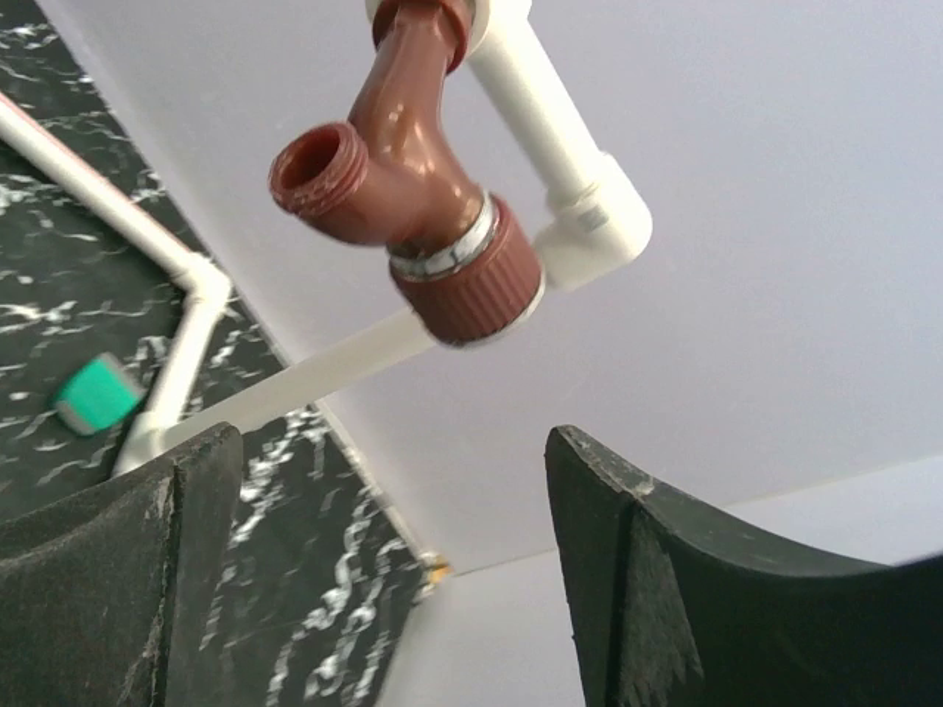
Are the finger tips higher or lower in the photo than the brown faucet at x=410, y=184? Lower
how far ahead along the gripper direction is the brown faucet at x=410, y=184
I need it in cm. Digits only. 3.4
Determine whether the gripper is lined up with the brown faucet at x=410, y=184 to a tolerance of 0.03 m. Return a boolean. False
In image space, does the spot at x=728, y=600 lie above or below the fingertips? Below
